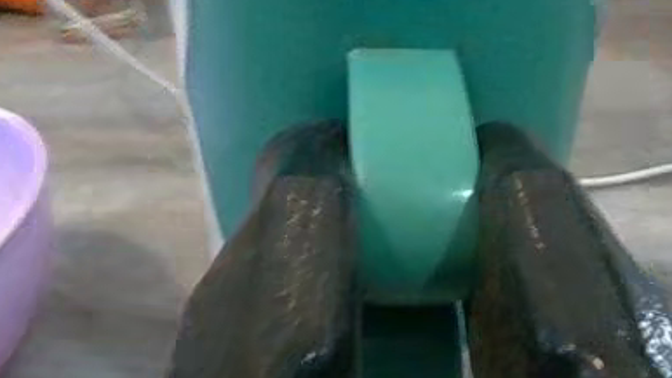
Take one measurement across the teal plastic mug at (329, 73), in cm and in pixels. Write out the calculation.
Actual size ≈ 7.0 cm
Edge pixels: (186, 48), (577, 118)
Size in pixels = √((577 − 186)² + (118 − 48)²) = 397 px
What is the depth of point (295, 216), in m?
0.07
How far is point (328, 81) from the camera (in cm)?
10.0
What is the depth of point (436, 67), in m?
0.09
